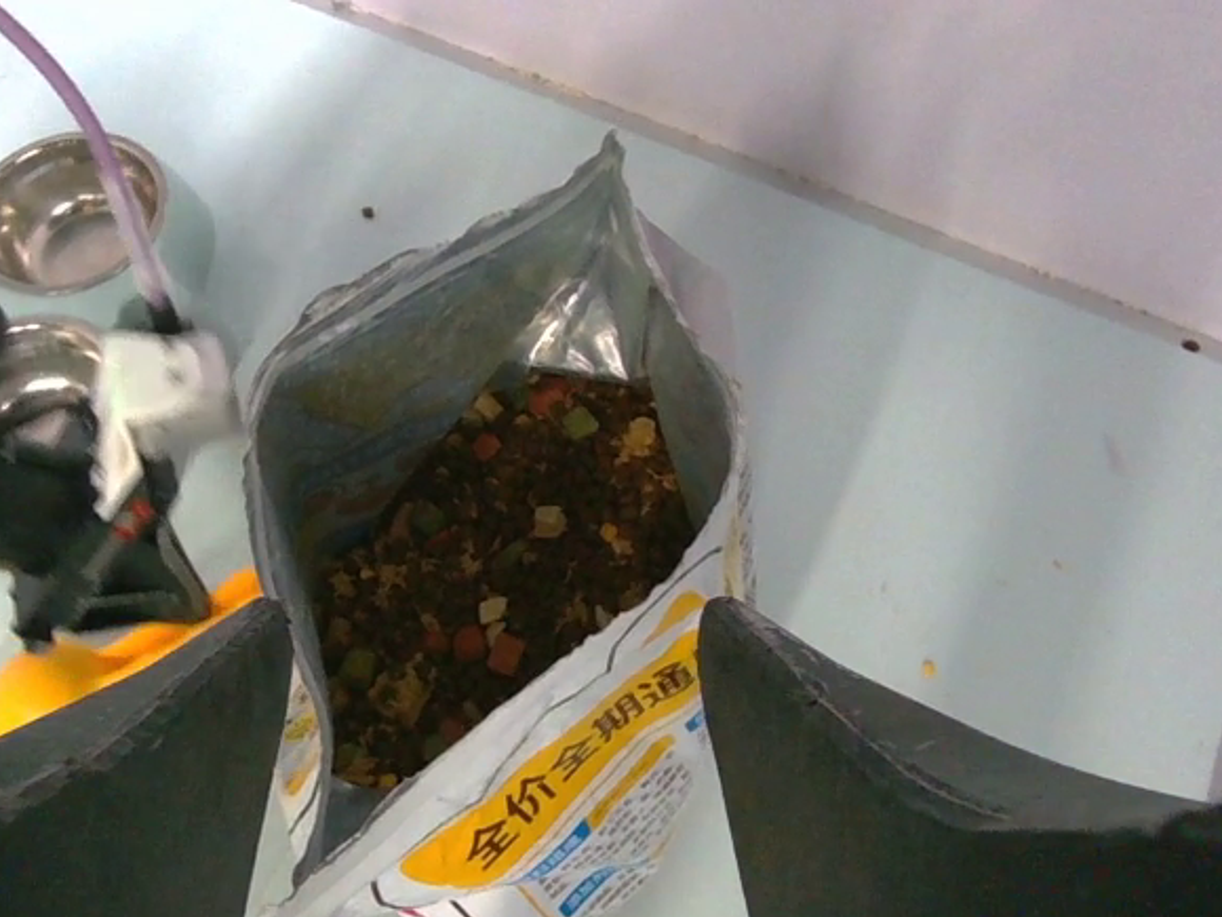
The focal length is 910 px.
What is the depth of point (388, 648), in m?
0.395
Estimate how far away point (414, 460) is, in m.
0.380
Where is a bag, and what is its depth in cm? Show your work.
Location: (508, 844)
Edges: (260, 577), (748, 551)
Apparent size = √((748 − 260)² + (577 − 551)²) = 489 px
Real size ≈ 13.6 cm
Distance from the camera = focal length × real size / apparent size = 910 × 13.6 / 489 = 25.3 cm
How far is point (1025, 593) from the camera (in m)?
0.530
